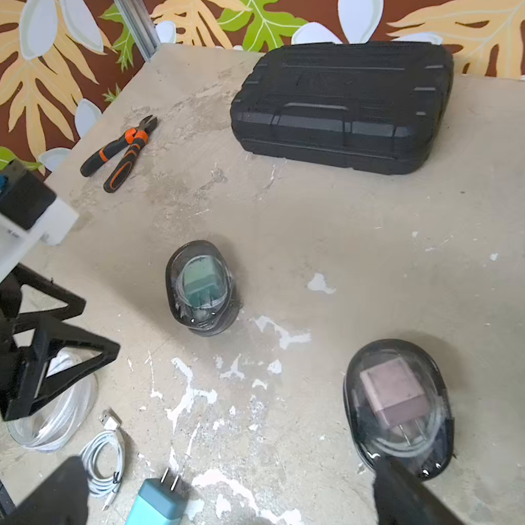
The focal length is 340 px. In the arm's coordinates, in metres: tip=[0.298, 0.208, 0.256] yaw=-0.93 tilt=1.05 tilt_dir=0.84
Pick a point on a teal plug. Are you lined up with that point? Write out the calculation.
Teal plug: pixel (156, 517)
Spot straight below the gripper: (323, 497)
Gap right in the image: about -0.145 m
Gap up in the image: about -0.014 m
Image right, in the arm's axes = (cos(yaw), sin(yaw)) = (cos(-0.93), sin(-0.93)) = (0.598, -0.802)
Image up, in the arm's axes = (-sin(yaw), cos(yaw)) = (0.802, 0.598)
Move = gap right * image right + gap up * image up = -0.145 * (0.598, -0.802) + (-0.014) * (0.802, 0.598) = (-0.098, 0.108) m
New position = tip + move = (0.298, 0.208) + (-0.098, 0.108) = (0.200, 0.316) m
Distance to move = sqrt((-0.098)^2 + 0.108^2) = 0.146 m
Lined up (within 0.02 m)? 0.146 >= 0.02, so no
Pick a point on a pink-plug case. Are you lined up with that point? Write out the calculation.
Pink-plug case: pixel (398, 405)
Spot straight below the gripper: (323, 497)
Gap right in the image: about 0.070 m
Gap up in the image: about 0.060 m
Image right, in the arm's axes = (cos(yaw), sin(yaw)) = (cos(-0.93), sin(-0.93)) = (0.598, -0.802)
Image up, in the arm's axes = (-sin(yaw), cos(yaw)) = (0.802, 0.598)
Move = gap right * image right + gap up * image up = 0.070 * (0.598, -0.802) + 0.060 * (0.802, 0.598) = (0.090, -0.020) m
New position = tip + move = (0.298, 0.208) + (0.090, -0.020) = (0.388, 0.188) m
Distance to move = sqrt(0.090^2 + (-0.020)^2) = 0.092 m
Lined up (within 0.02 m)? 0.092 >= 0.02, so no
